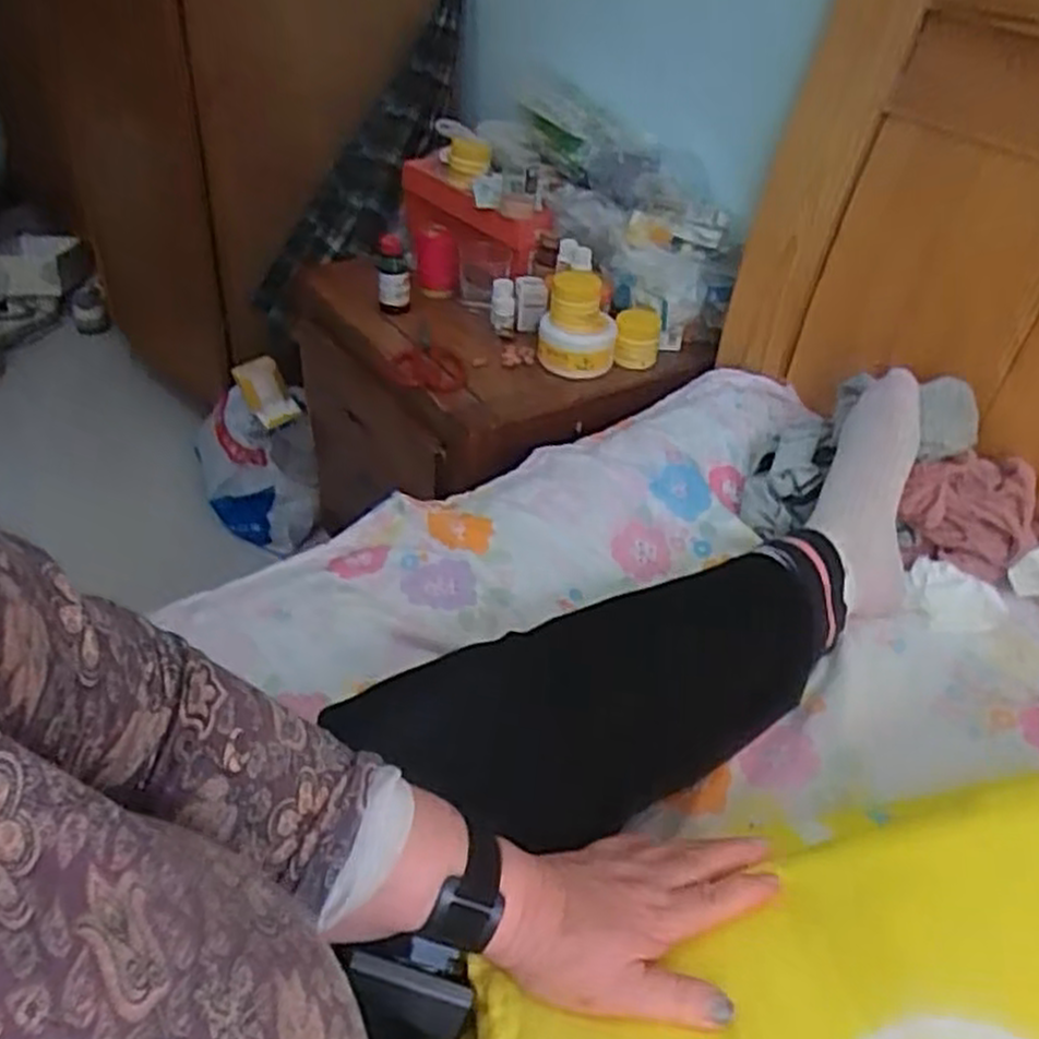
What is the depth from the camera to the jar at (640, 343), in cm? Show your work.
Opposite edges: (637, 306), (637, 371)
Real size across the line of sight ≈ 8.4 cm
Apparent size = 371 - 306 = 65 px
Focal length ≈ 880 px
Depth = focal length * real size / apparent size = 880 * 8.4 / 65 = 113.7 cm
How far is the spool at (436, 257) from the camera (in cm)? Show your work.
Opposite edges: (436, 225), (436, 298)
Real size across the line of sight ≈ 10.1 cm
Apparent size = 298 - 225 = 73 px
Depth = focal length * real size / apparent size = 880 * 10.1 / 73 = 121.8 cm
